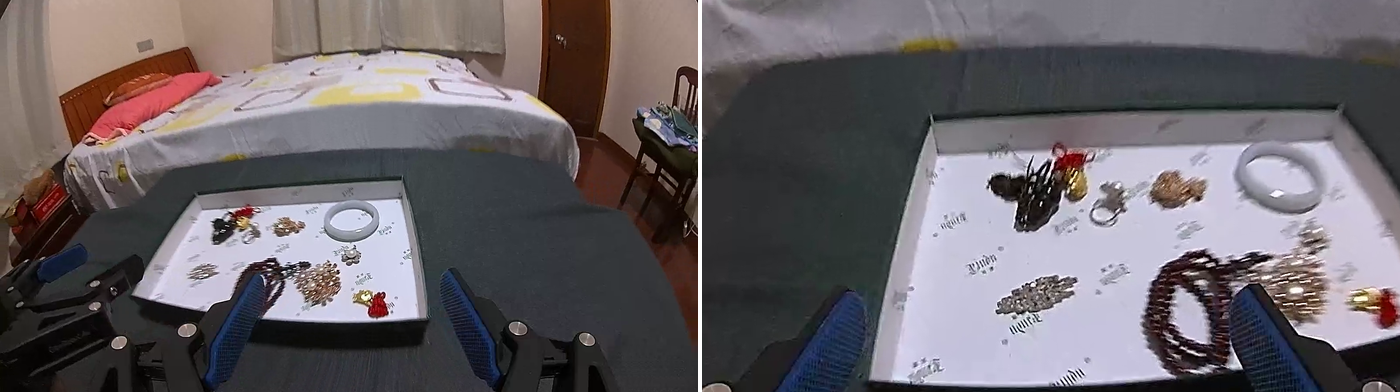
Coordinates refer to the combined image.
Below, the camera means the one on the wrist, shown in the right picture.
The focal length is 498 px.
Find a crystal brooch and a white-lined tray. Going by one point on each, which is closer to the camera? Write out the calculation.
Crystal brooch: at (1037, 294), depth ≈ 26.9 cm
White-lined tray: at (1378, 209), depth ≈ 30.1 cm
Depths: 26.9 < 30.1
Answer: crystal brooch
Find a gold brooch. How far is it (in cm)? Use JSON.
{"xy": [1178, 190], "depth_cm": 32.3}
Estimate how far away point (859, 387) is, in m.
0.22
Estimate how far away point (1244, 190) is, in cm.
32.8
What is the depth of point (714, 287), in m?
0.27
